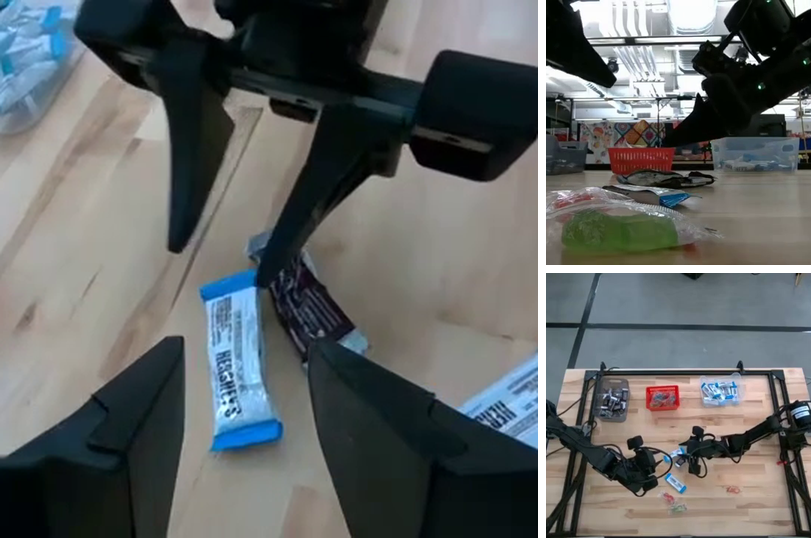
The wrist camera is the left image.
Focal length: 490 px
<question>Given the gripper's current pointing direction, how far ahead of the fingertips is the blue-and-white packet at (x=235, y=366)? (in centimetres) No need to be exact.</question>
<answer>10 cm forward.</answer>
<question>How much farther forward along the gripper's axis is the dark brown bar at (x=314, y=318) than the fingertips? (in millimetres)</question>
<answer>113 mm ahead.</answer>
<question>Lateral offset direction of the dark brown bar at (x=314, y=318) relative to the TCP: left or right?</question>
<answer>The dark brown bar at (x=314, y=318)? right.</answer>
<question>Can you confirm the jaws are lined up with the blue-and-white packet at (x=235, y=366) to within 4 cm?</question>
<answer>no</answer>
